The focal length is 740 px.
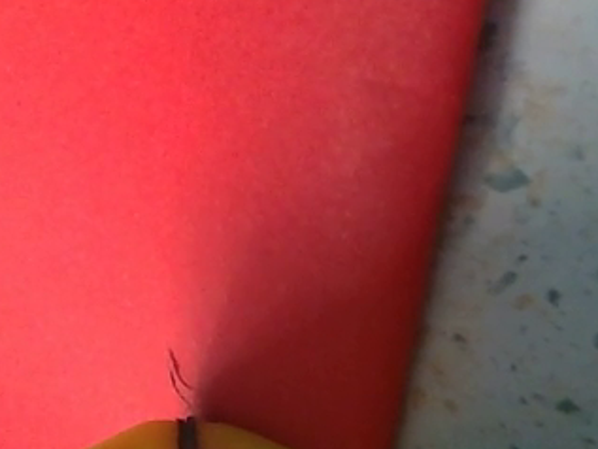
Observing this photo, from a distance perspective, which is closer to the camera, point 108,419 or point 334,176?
point 334,176

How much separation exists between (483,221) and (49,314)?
0.222 ft

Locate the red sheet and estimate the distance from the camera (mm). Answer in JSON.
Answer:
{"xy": [199, 70], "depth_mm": 76}

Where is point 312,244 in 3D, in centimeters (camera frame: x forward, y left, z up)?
(7.4, -0.1, -0.2)

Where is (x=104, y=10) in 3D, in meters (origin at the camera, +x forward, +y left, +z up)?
(0.082, 0.022, 0.025)

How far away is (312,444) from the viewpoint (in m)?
0.082

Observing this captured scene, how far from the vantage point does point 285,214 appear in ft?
0.244

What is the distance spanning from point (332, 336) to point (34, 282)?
53 mm

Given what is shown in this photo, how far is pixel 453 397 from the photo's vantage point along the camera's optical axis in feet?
0.234

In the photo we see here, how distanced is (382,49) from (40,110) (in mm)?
52

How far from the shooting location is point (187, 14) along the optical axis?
0.075 m

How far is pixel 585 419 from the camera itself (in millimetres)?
65

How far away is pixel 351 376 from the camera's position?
2.99 inches

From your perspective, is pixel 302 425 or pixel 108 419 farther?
pixel 108 419

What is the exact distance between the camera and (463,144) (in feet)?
0.210

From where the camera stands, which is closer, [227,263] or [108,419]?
[227,263]

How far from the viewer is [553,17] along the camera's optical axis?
0.057 metres
